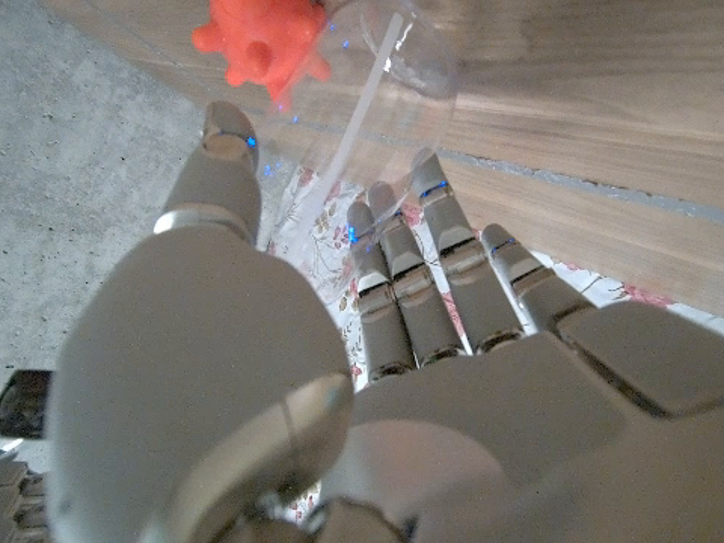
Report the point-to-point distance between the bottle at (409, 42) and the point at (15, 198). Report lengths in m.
0.725 m
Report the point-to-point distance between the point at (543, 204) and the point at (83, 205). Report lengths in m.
0.745 m
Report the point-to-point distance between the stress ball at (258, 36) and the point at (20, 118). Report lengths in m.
0.626 m
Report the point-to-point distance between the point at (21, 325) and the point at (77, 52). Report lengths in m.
0.448 m
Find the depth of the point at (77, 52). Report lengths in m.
0.555 m
